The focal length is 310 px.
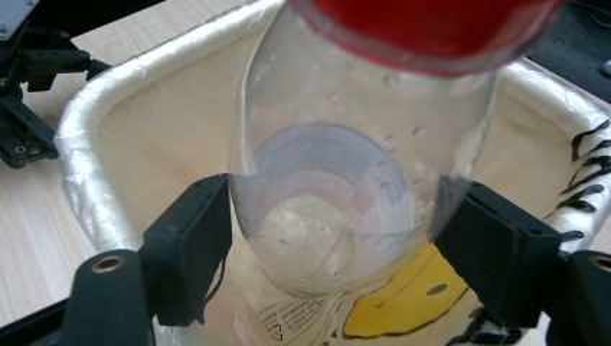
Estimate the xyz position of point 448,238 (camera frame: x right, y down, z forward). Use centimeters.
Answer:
(4.3, 2.0, 9.2)

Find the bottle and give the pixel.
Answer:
(346, 188)

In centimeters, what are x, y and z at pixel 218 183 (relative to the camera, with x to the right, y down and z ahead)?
(-2.5, 0.3, 9.2)

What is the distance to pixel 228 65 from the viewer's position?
0.527 feet

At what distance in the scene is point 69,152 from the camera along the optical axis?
10.6cm

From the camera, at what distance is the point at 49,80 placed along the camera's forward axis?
0.283 metres

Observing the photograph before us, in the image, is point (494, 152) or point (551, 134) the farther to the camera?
point (494, 152)

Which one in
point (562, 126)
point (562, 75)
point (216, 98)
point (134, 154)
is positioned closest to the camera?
point (562, 126)

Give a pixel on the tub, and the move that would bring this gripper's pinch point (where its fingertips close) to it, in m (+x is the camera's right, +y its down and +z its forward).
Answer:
(92, 144), offset (-0.085, -0.016, -0.001)

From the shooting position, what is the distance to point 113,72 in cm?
12.8

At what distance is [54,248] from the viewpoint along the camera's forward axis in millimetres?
239

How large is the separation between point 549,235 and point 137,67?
150 millimetres

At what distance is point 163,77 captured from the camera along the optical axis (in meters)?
0.139

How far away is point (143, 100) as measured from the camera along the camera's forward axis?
0.137 metres

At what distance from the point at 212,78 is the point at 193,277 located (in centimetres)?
11.4

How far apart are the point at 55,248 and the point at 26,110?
10.6 cm

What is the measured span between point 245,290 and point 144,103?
145 millimetres

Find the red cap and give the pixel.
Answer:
[424, 28]

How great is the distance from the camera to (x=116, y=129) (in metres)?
0.128

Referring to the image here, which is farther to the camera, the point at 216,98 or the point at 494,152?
the point at 216,98
